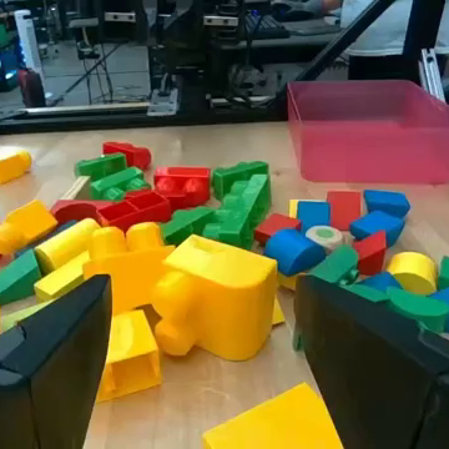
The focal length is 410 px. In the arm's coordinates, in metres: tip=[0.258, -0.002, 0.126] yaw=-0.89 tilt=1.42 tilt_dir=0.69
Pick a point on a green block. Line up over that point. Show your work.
Green block: at (6, 287)
Going straight down, the gripper lands: below the picture
Error right in the picture: about -0.147 m
Error up in the picture: about 0.173 m
Picture right, in the arm's axes = (cos(yaw), sin(yaw)) = (cos(-0.89), sin(-0.89)) = (0.629, -0.777)
Picture up, in the arm's axes = (-sin(yaw), cos(yaw)) = (0.777, 0.629)
Move = error right * picture right + error up * picture up = -0.147 * (0.629, -0.777) + 0.173 * (0.777, 0.629) = (0.042, 0.223) m
Target = tip + move = (0.258, -0.002) + (0.042, 0.223) = (0.300, 0.221) m
Length of the move = sqrt(0.042^2 + 0.223^2) = 0.227 m
Already lined up (within 0.02 m)? 0.227 >= 0.02, so no
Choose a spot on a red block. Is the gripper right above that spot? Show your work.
Red block: at (344, 201)
Going straight down, the gripper lands: below the picture
Error right in the picture: about 0.156 m
Error up in the picture: about 0.274 m
Picture right, in the arm's axes = (cos(yaw), sin(yaw)) = (cos(-0.89), sin(-0.89)) = (0.629, -0.777)
Picture up, in the arm's axes = (-sin(yaw), cos(yaw)) = (0.777, 0.629)
Move = error right * picture right + error up * picture up = 0.156 * (0.629, -0.777) + 0.274 * (0.777, 0.629) = (0.311, 0.051) m
Target = tip + move = (0.258, -0.002) + (0.311, 0.051) = (0.569, 0.049) m
Length of the move = sqrt(0.311^2 + 0.051^2) = 0.315 m
Lined up (within 0.02 m)? 0.315 >= 0.02, so no
